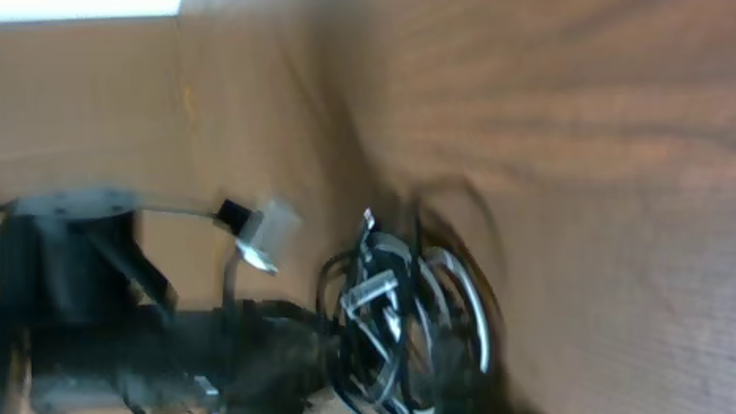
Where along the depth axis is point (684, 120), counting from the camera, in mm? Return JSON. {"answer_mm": 139}
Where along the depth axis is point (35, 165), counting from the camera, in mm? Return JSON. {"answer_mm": 843}
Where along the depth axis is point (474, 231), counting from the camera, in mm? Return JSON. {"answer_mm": 234}
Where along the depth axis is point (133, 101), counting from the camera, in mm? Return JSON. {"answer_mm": 903}
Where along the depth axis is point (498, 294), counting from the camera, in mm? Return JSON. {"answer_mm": 228}
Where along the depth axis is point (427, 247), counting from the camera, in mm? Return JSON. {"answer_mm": 273}
